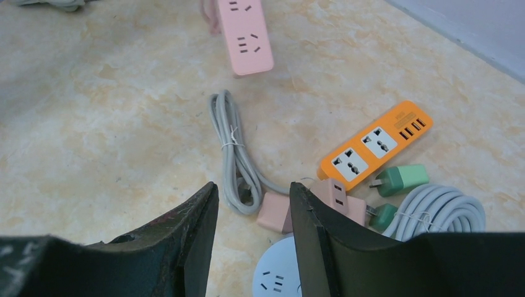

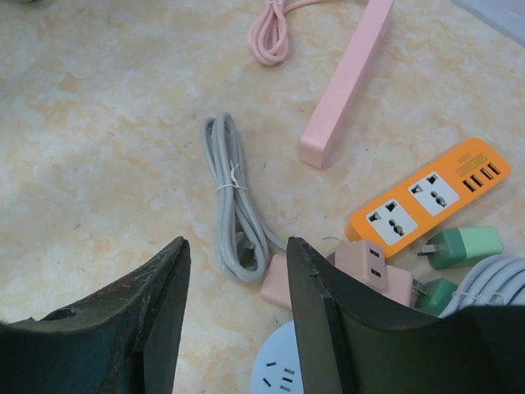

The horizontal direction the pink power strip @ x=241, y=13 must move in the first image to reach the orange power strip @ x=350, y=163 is right.
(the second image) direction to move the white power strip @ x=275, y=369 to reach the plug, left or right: right
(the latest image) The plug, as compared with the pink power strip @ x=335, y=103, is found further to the right in the image.
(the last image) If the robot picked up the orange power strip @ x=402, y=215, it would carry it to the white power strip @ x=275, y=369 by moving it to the left in the frame.
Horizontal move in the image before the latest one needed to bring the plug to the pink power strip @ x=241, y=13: left.
